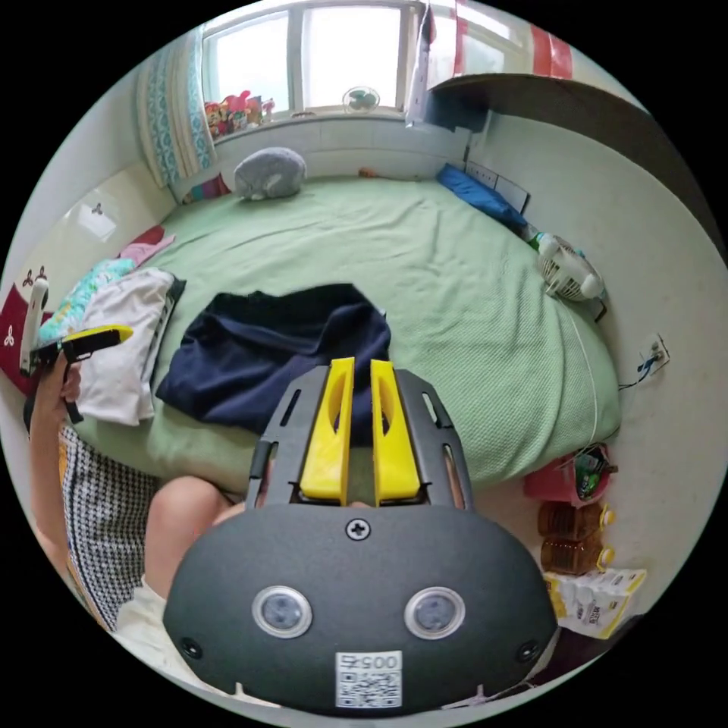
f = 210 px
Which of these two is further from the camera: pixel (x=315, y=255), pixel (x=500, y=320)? pixel (x=315, y=255)
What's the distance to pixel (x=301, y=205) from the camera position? 0.791 m
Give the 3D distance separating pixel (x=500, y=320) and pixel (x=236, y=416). 0.568 m
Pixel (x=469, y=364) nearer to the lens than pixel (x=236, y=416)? no
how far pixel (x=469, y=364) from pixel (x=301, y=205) 0.996 m
